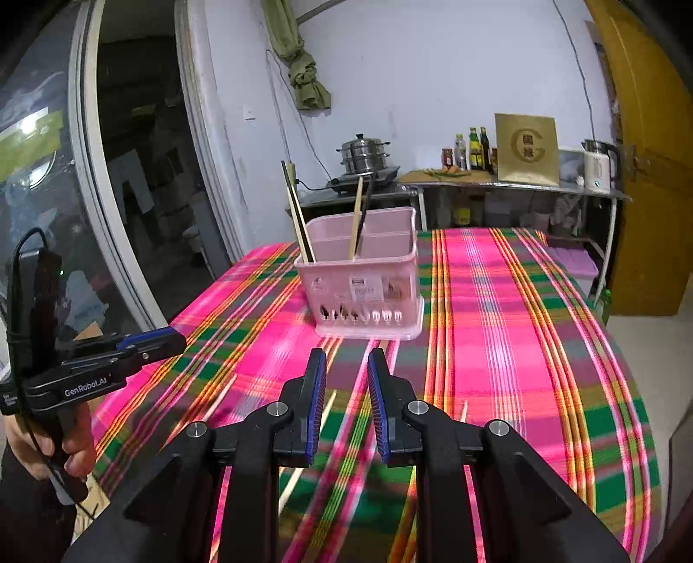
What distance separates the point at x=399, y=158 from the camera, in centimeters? About 147.9cm
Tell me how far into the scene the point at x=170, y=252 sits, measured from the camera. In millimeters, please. About 2654mm
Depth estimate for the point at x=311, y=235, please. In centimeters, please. About 36.4cm
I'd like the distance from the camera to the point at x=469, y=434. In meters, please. About 0.064m
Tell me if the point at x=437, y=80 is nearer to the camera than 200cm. Yes
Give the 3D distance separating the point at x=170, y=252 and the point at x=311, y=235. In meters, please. About 3.082m
